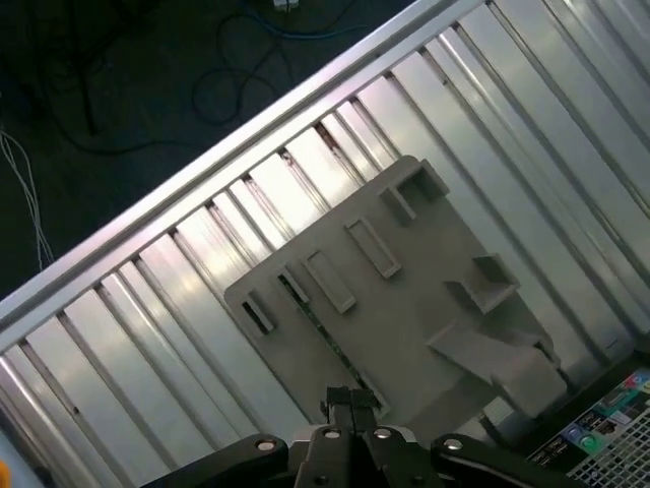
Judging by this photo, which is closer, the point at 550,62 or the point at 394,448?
the point at 394,448

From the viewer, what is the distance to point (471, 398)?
346 millimetres

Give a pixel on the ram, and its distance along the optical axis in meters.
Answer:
(317, 320), 0.341 meters

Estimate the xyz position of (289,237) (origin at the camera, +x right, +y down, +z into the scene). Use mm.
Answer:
(-29, -11, 355)

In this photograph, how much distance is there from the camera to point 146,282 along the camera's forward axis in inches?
13.77

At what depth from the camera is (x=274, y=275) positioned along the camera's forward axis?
0.323m

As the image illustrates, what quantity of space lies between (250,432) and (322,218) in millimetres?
195

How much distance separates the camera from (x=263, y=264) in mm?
344

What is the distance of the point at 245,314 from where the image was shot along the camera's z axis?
1.056ft

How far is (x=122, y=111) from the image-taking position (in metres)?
1.171

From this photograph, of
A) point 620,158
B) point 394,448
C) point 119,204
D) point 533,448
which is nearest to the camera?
point 394,448

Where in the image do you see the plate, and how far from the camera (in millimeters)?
[406, 306], 346 millimeters

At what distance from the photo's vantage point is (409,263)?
0.347 meters

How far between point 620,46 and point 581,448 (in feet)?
1.164

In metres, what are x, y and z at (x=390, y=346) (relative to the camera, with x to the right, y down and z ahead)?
(0.057, 0.082, 0.344)

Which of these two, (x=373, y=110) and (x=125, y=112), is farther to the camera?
(x=125, y=112)

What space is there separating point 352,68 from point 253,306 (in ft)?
0.750

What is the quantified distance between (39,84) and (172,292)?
1192 millimetres

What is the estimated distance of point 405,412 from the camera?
34.3 cm
